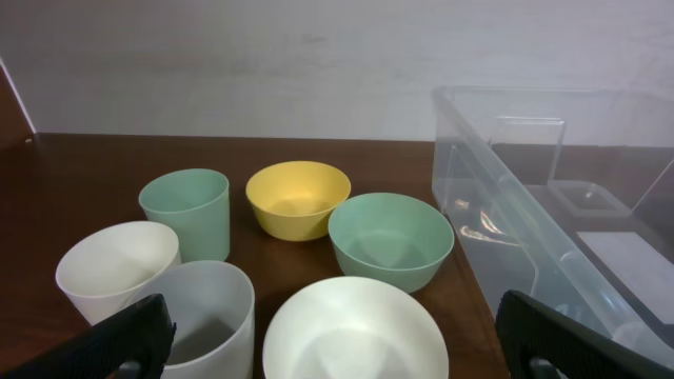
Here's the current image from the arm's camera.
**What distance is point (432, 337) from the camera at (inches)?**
About 9.3 inches from the camera.

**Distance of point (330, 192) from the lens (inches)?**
17.1 inches.

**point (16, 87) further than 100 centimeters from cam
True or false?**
false

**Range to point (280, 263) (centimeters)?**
About 35.3 centimeters from the camera.

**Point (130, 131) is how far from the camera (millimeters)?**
Roughly 628 millimeters from the viewpoint.

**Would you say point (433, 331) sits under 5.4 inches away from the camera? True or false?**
false

